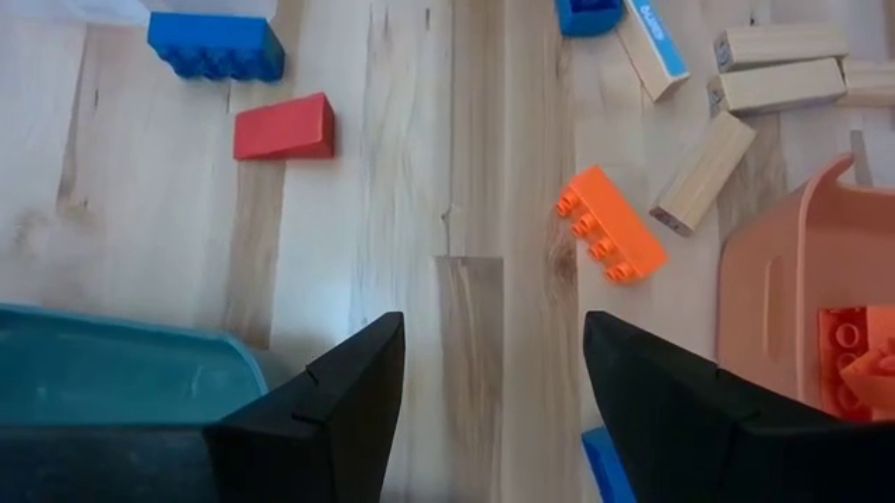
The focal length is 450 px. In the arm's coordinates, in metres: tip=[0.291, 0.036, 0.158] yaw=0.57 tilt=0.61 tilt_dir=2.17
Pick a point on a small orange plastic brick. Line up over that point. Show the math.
Small orange plastic brick: pixel (607, 224)
Going straight down, the gripper lands at: (476, 360)
Error right in the image ≈ 0.070 m
Error up in the image ≈ 0.069 m
Image right, in the arm's axes = (cos(yaw), sin(yaw)) = (cos(0.57), sin(0.57)) = (0.842, 0.540)
Image up, in the arm's axes = (-sin(yaw), cos(yaw)) = (-0.540, 0.842)
Move = error right × image right + error up × image up = 0.070 × (0.842, 0.540) + 0.069 × (-0.540, 0.842) = (0.022, 0.096) m
Target = tip + move = (0.291, 0.036) + (0.022, 0.096) = (0.313, 0.132) m
Length of the move = √(0.022² + 0.096²) = 0.098 m
Already lined up (within 0.02 m)? 0.098 ≥ 0.02, so no
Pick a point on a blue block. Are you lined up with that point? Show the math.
Blue block: pixel (216, 48)
Going straight down, the gripper lands at: (476, 360)
Error right in the image ≈ -0.142 m
Error up in the image ≈ 0.167 m
Image right, in the arm's axes = (cos(yaw), sin(yaw)) = (cos(0.57), sin(0.57)) = (0.842, 0.540)
Image up, in the arm's axes = (-sin(yaw), cos(yaw)) = (-0.540, 0.842)
Move = error right × image right + error up × image up = -0.142 × (0.842, 0.540) + 0.167 × (-0.540, 0.842) = (-0.210, 0.064) m
Target = tip + move = (0.291, 0.036) + (-0.210, 0.064) = (0.081, 0.100) m
Length of the move = √((-0.210)² + 0.064²) = 0.220 m
Lined up (within 0.02 m)? 0.220 ≥ 0.02, so no
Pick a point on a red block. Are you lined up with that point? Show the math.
Red block: pixel (284, 130)
Going straight down, the gripper lands at: (476, 360)
Error right in the image ≈ -0.107 m
Error up in the image ≈ 0.127 m
Image right, in the arm's axes = (cos(yaw), sin(yaw)) = (cos(0.57), sin(0.57)) = (0.842, 0.540)
Image up, in the arm's axes = (-sin(yaw), cos(yaw)) = (-0.540, 0.842)
Move = error right × image right + error up × image up = -0.107 × (0.842, 0.540) + 0.127 × (-0.540, 0.842) = (-0.159, 0.049) m
Target = tip + move = (0.291, 0.036) + (-0.159, 0.049) = (0.132, 0.085) m
Length of the move = √((-0.159)² + 0.049²) = 0.166 m
Lined up (within 0.02 m)? 0.166 ≥ 0.02, so no
